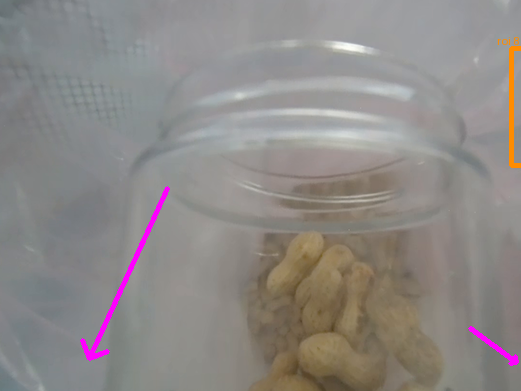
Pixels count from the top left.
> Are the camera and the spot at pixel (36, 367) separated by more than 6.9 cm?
Yes
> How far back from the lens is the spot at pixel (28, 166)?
About 11.6 cm
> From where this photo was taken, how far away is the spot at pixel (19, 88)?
About 10.7 cm
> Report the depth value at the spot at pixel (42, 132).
About 11.6 cm
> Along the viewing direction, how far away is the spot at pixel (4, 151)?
About 11.0 cm
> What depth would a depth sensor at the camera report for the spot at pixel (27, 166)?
About 11.6 cm
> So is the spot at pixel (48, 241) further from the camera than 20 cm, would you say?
No
